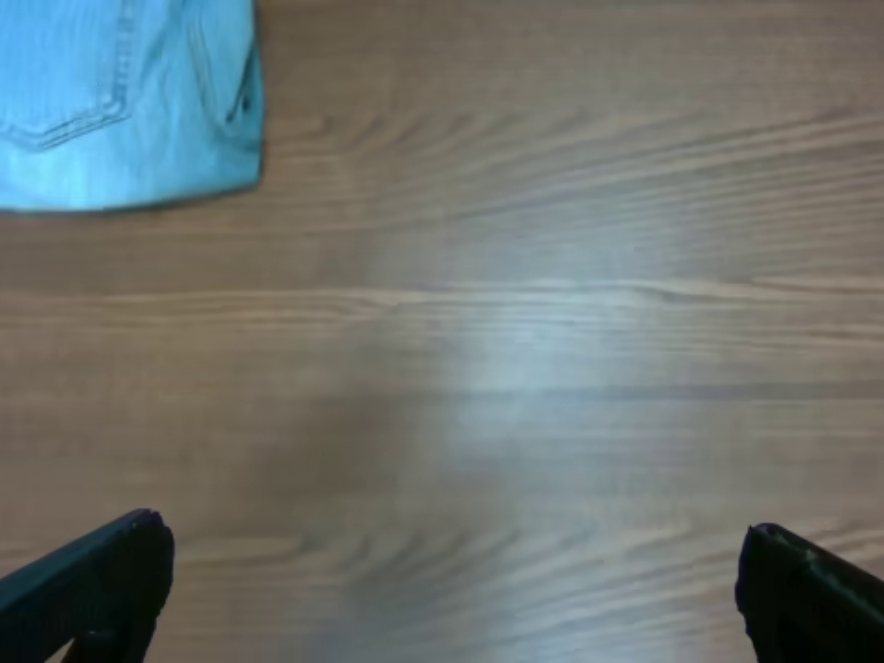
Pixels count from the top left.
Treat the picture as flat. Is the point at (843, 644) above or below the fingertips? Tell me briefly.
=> The point at (843, 644) appears below the fingertips in the picture.
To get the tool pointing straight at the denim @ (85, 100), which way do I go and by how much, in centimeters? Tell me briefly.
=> 23.6 centimetres left and 4.0 centimetres up should do it.
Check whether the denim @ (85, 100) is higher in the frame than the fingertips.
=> Yes.
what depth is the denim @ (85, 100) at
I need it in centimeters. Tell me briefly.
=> About 37.4 centimetres.
